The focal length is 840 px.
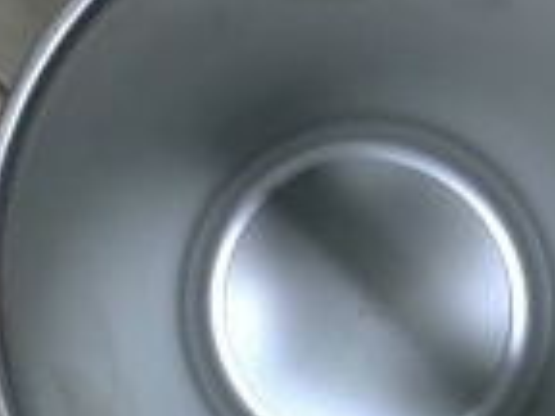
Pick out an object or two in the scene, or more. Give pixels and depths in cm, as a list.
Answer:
- small steel cup (402, 233): 12.0 cm

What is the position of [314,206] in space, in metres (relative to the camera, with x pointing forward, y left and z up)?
(0.122, -0.005, 0.001)

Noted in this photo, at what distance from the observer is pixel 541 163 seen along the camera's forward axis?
109 millimetres

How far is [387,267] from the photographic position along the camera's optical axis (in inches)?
4.68

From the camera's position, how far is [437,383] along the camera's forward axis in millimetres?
115

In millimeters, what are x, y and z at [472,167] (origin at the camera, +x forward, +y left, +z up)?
(118, -28, 6)

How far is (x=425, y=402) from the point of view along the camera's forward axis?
115mm

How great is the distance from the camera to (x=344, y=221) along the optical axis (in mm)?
121

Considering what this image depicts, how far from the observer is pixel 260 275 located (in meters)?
0.12

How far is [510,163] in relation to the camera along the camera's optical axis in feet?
0.37

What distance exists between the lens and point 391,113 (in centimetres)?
11.7
